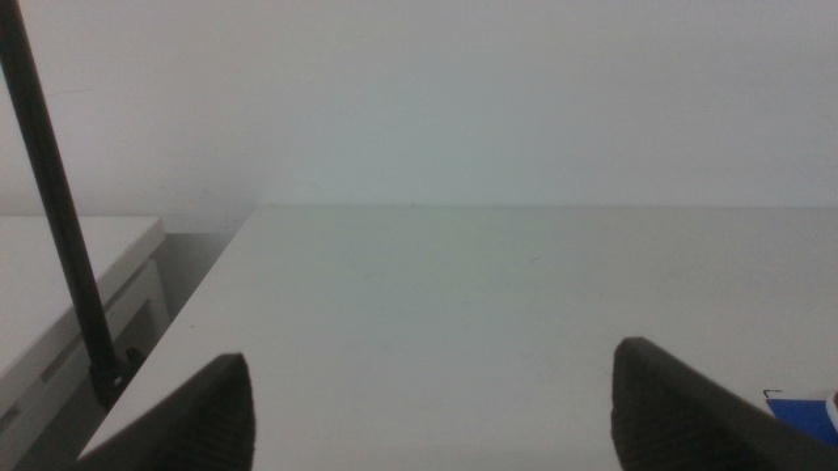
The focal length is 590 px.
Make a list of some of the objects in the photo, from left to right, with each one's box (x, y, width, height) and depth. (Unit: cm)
black metal pole: [0, 0, 119, 372]; 37.2 cm
white side table: [0, 217, 170, 251]; 43.0 cm
white side table: [88, 208, 750, 263]; 42.0 cm

